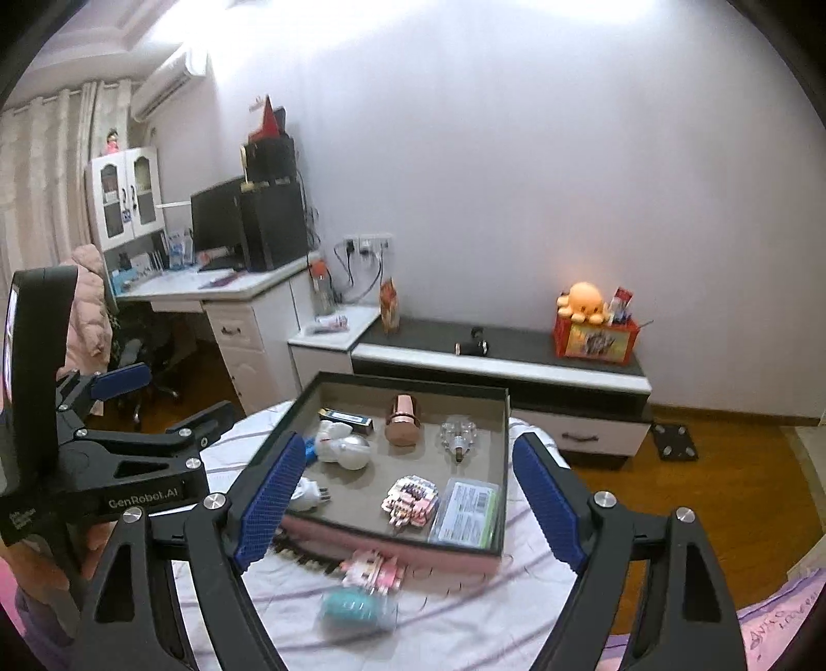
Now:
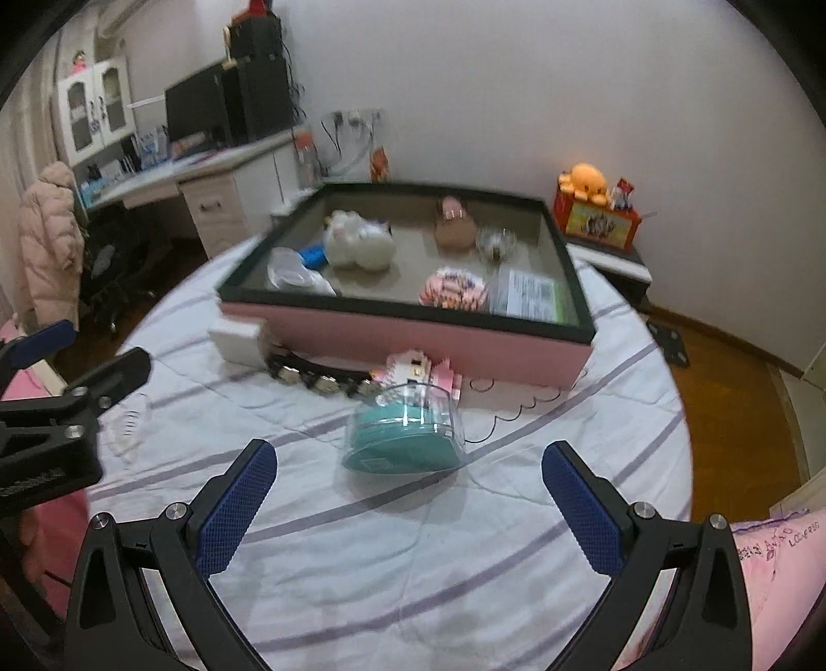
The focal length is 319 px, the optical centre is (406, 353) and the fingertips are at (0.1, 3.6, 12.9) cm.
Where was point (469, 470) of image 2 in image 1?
[401, 632]
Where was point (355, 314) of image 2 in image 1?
[329, 529]
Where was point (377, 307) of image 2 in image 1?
[342, 528]
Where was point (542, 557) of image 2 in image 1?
out of view
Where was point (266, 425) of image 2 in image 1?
[271, 586]
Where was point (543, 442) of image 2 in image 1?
[459, 618]
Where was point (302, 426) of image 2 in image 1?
[294, 590]
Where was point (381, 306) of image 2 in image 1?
[347, 528]
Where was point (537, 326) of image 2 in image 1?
[454, 548]
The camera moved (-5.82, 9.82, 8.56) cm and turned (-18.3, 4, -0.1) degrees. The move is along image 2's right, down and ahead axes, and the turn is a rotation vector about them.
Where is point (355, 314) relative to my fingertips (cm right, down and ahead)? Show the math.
In image 1: (329, 529)
Lens distortion: too large to triangulate
Depth by eye ~ 20.1 cm
Right of the camera = (x - centre x) * depth / focal length = (355 - 406) * 20.1 / 319 = -3.2 cm
Down from the camera = (y - centre y) * depth / focal length = (314 - 353) * 20.1 / 319 = -2.5 cm
Offset = (right, down, depth) - fingertips = (-3.2, -2.5, 20.1) - (0.1, 3.6, 12.9) = (-3.3, -6.1, 7.2) cm
If I closed now, would that point be between the fingertips? no
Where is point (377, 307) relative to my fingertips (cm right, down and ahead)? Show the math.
In image 1: (342, 528)
Lens distortion: too large to triangulate
Depth by eye ~ 19.5 cm
Right of the camera = (x - centre x) * depth / focal length = (377 - 406) * 19.5 / 319 = -1.8 cm
Down from the camera = (y - centre y) * depth / focal length = (307 - 353) * 19.5 / 319 = -2.8 cm
Offset = (right, down, depth) - fingertips = (-1.8, -2.8, 19.5) - (0.1, 3.6, 12.9) = (-1.9, -6.4, 6.6) cm
If I closed now, would that point be between the fingertips? no
